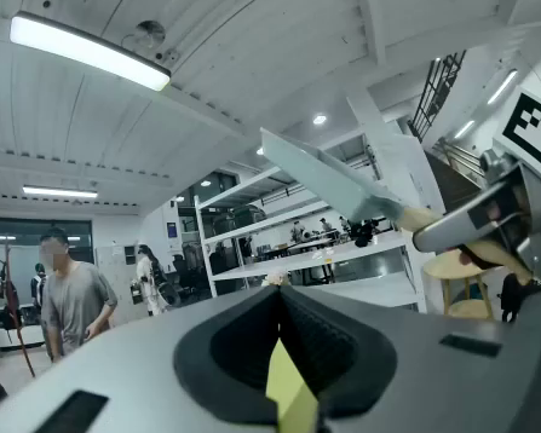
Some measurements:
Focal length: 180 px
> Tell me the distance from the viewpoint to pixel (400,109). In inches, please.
213.9 in
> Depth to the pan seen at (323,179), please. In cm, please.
18.1 cm
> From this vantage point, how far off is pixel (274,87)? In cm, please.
179.2 cm
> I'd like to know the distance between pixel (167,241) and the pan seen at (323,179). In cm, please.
548.8 cm
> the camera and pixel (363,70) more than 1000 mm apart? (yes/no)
yes
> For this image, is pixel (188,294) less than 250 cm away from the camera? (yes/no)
no
